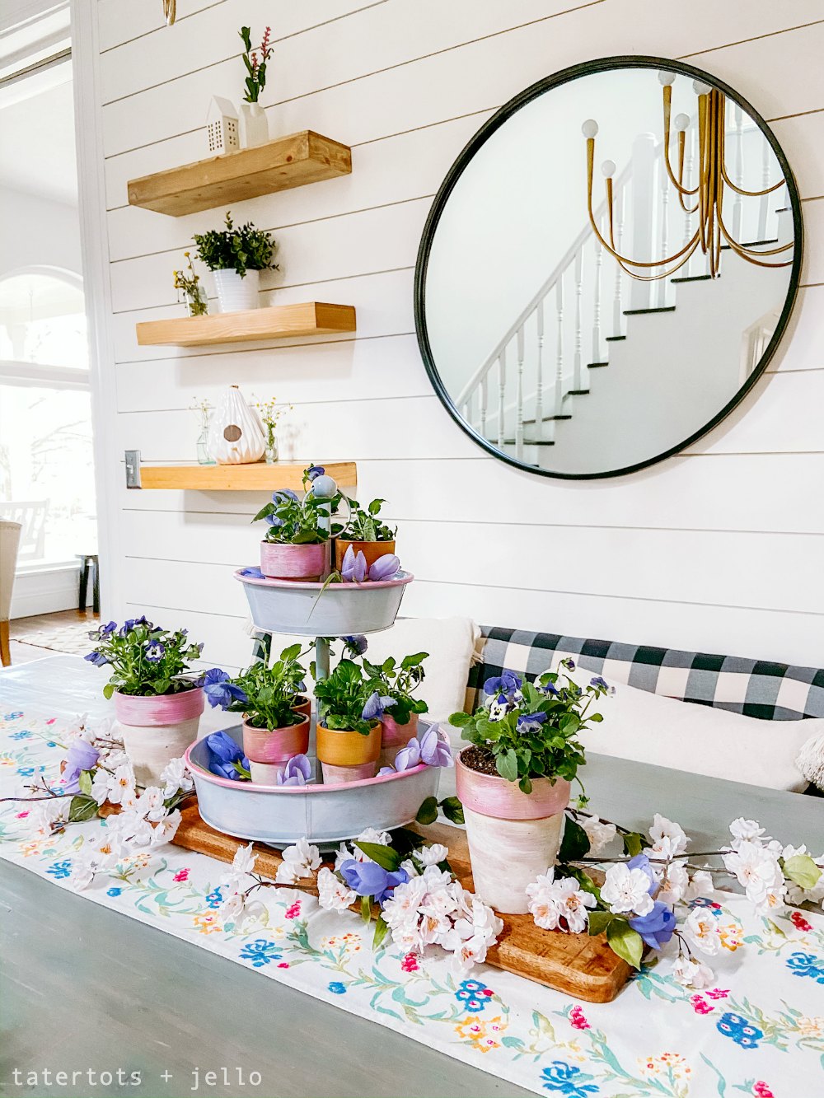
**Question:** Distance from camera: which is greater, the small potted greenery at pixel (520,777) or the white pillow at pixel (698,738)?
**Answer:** The white pillow.

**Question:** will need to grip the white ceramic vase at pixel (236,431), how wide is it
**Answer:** Roughly 0.11 m.

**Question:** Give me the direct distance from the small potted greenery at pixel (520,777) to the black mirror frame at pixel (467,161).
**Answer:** Roughly 1.47 m.

